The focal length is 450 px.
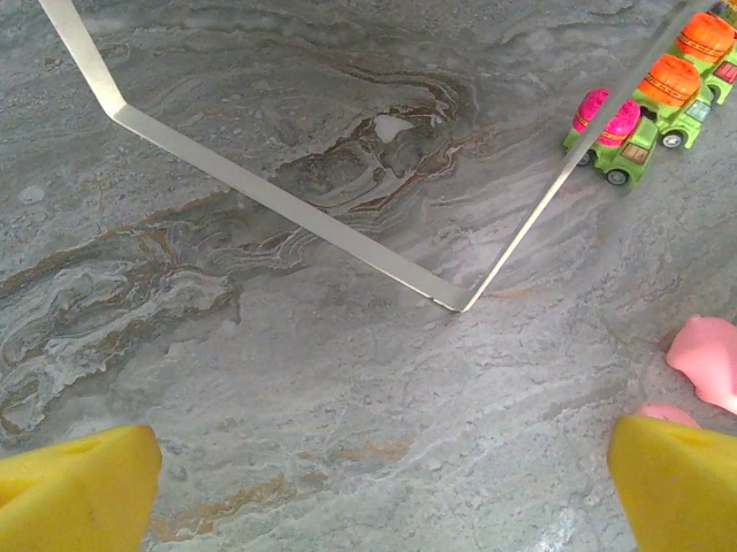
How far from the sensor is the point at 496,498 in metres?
0.181

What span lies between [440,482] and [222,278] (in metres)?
0.127

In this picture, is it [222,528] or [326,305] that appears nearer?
[222,528]

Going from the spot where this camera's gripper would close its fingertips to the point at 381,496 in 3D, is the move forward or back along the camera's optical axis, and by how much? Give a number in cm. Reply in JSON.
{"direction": "forward", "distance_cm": 8.3}

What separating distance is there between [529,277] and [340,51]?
0.174m

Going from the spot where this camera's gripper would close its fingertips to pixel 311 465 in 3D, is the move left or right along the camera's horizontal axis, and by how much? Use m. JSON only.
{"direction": "left", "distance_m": 0.026}

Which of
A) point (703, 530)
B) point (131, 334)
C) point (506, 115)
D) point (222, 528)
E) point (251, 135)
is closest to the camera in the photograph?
point (703, 530)

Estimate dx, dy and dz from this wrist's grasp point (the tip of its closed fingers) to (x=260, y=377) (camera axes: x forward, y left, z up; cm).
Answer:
(9.6, 4.9, -0.7)

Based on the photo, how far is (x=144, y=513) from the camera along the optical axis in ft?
0.289

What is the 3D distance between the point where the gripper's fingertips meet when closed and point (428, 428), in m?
0.102

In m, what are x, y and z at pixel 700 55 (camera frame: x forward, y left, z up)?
(0.273, -0.199, 0.135)

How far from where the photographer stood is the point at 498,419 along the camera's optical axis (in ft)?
0.635

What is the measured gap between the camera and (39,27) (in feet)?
0.820

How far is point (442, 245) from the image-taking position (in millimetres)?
225

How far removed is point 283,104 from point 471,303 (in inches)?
5.87

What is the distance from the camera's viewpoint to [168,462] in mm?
171

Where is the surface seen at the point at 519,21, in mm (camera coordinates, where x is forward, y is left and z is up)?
(303, -99, 173)

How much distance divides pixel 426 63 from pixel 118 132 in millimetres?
179

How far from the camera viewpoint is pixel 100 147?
22.4 centimetres

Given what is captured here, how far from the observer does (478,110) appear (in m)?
0.265

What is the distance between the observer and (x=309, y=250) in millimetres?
215

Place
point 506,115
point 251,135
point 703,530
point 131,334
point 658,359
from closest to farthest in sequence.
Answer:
point 703,530
point 131,334
point 658,359
point 251,135
point 506,115

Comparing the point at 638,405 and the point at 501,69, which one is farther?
the point at 501,69

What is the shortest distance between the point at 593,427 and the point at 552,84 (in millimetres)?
206

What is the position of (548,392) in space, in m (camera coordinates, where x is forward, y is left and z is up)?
(0.201, -0.078, -0.052)

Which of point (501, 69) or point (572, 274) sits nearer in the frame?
point (572, 274)

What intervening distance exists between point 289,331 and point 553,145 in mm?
184
